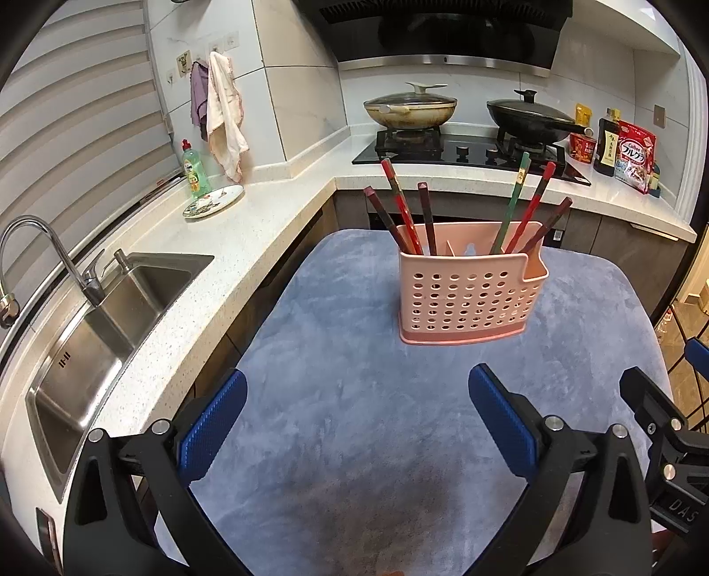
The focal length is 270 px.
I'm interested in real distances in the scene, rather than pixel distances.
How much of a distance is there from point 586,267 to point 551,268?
0.316ft

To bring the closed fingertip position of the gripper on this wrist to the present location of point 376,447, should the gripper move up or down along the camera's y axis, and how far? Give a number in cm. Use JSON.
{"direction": "down", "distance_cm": 13.9}

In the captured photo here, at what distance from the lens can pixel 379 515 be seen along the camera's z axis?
0.202 metres

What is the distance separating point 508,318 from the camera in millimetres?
317

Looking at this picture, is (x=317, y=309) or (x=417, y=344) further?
(x=317, y=309)

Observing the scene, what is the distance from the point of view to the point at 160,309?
25.23 inches

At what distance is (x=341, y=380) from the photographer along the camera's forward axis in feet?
1.078

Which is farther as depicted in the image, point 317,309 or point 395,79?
point 395,79

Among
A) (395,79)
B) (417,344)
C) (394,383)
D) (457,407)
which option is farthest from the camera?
(395,79)

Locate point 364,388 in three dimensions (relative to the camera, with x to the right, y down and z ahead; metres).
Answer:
(0.011, 0.123, 0.316)

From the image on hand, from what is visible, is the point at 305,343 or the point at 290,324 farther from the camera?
the point at 290,324

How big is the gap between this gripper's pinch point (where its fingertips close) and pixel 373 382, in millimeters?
209

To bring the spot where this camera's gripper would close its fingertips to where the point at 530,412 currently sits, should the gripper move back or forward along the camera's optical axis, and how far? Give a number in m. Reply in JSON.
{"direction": "back", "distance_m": 0.060}

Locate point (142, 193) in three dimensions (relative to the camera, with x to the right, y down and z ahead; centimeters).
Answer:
(-73.3, -32.3, 68.7)

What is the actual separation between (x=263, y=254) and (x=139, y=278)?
1.440 feet

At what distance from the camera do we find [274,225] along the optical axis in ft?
1.771

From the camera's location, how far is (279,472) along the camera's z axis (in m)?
0.244

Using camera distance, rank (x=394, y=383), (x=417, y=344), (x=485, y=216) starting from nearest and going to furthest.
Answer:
(x=394, y=383) < (x=417, y=344) < (x=485, y=216)

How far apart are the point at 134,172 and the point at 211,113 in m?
0.348

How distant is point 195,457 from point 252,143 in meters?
0.849

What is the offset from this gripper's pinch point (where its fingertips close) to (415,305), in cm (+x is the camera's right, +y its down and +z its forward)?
(7.0, -1.5, 17.9)

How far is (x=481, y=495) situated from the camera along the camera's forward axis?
19.8 centimetres

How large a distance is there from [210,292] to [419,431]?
0.372 meters

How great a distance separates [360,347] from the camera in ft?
1.190

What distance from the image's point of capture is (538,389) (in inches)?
10.66

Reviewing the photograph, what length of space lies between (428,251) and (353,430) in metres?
0.227

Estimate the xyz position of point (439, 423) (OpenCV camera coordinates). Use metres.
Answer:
(0.095, 0.153, 0.270)
